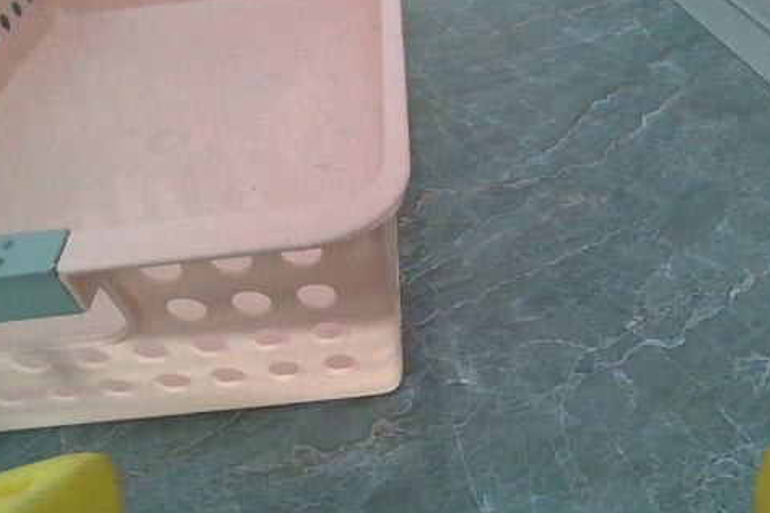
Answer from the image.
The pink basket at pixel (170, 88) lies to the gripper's left.
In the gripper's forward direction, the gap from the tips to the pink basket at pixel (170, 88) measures 23.2 centimeters.
